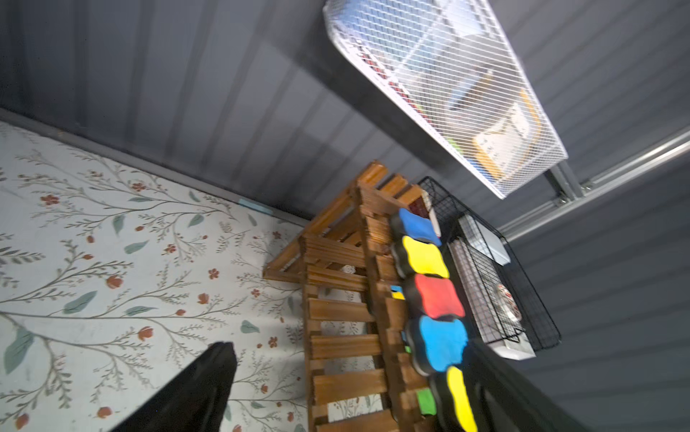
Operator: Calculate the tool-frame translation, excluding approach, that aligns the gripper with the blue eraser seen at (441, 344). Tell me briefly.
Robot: It's 78 mm right and 86 mm down.
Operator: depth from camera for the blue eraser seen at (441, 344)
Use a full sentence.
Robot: The camera depth at the blue eraser seen at (441, 344) is 195 mm.
